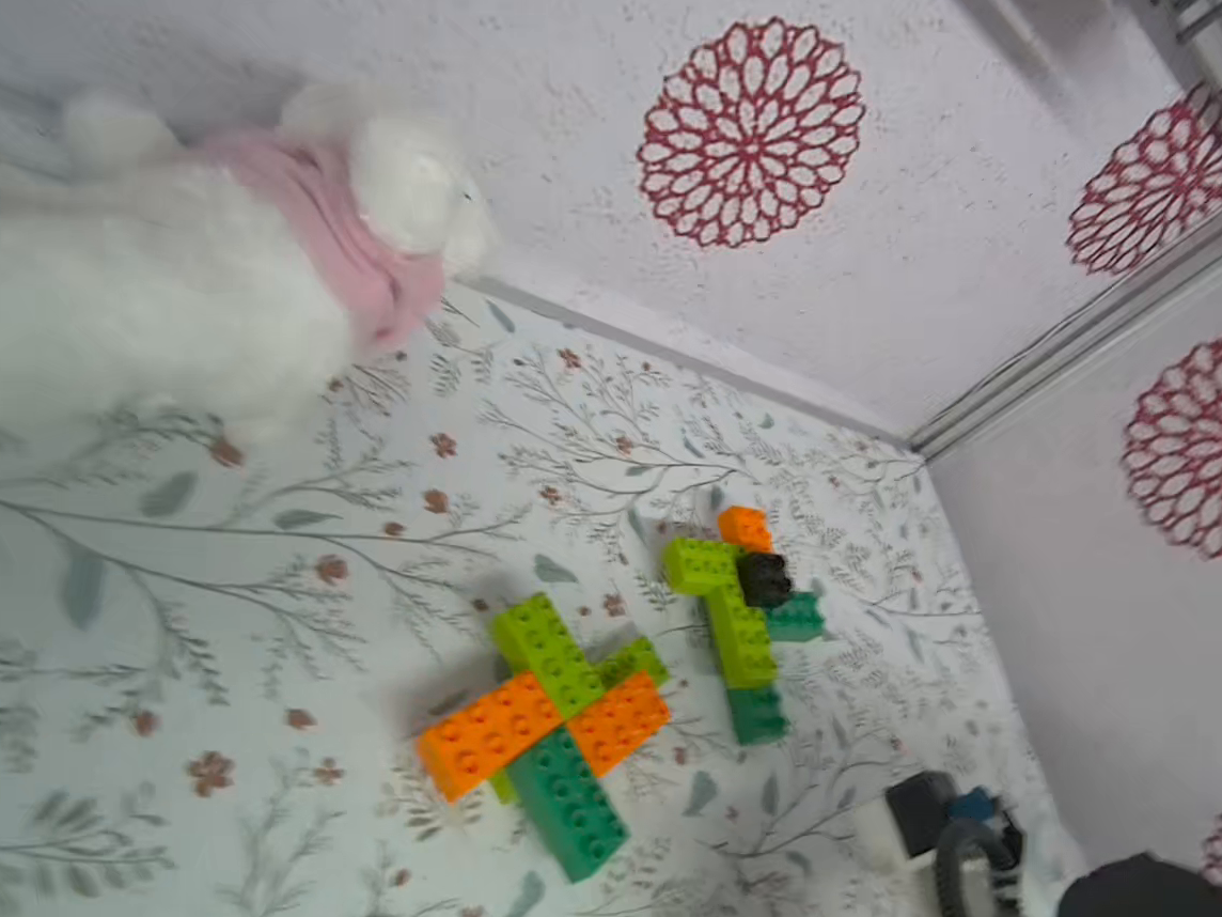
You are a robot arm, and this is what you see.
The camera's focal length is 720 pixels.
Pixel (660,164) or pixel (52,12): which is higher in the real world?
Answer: pixel (660,164)
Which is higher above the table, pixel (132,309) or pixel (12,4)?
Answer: pixel (132,309)
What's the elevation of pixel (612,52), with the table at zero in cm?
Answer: 16.2
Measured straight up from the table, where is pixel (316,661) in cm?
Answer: 0.0
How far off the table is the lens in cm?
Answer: 35.9
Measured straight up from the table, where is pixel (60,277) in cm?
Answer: 11.5
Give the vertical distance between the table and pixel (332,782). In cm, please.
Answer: 0.0
